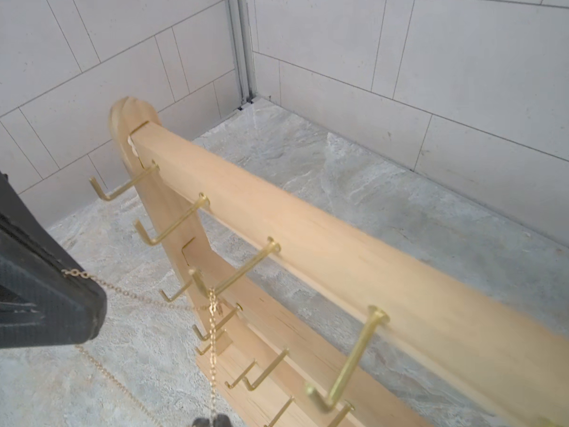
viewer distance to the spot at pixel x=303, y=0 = 22 inches.
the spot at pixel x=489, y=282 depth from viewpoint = 16 inches.
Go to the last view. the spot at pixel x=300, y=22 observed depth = 23 inches.
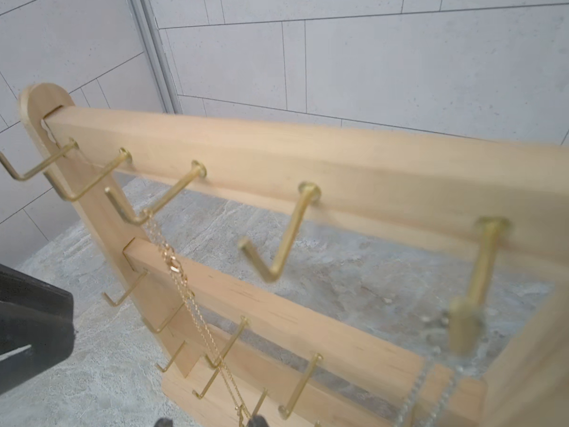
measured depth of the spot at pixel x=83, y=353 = 14 inches.
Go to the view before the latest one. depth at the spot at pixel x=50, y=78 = 19 inches.
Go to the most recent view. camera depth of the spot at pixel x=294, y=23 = 19 inches.
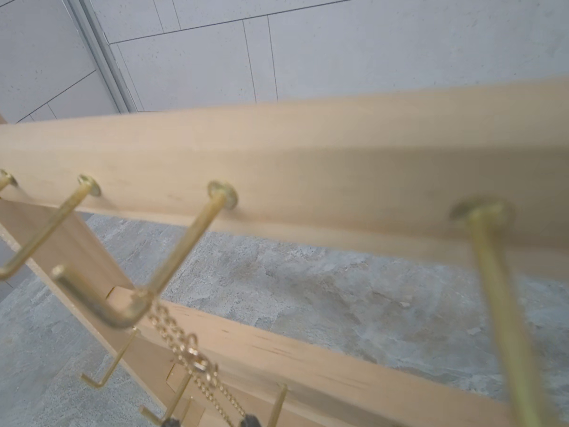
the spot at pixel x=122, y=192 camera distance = 3 inches.
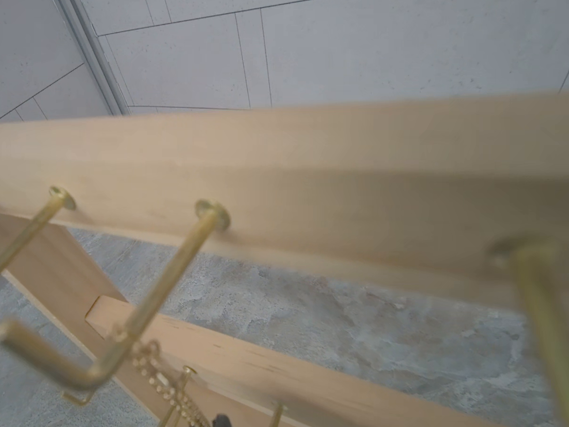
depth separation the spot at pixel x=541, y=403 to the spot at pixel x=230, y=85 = 9 inches.
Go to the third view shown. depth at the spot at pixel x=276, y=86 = 19 inches.
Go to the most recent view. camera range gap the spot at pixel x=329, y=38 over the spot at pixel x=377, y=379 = 5 inches.
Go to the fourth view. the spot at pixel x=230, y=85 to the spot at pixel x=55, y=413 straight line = 19 inches.
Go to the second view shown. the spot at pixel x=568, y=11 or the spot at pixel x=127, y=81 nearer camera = The spot at pixel x=568, y=11.
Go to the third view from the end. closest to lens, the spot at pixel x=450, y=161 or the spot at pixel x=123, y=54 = The spot at pixel x=450, y=161.
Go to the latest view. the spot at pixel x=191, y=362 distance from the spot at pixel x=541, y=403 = 11 inches.
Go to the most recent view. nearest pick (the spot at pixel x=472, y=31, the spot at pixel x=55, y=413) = The spot at pixel x=55, y=413.
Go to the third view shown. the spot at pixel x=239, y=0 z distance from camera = 17 inches.
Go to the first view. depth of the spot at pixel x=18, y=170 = 20 inches.
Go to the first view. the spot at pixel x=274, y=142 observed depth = 25 inches.
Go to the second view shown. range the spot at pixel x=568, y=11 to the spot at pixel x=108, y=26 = 25 inches.
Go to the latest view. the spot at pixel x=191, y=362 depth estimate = 5 inches.
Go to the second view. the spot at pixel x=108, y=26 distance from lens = 23 inches.
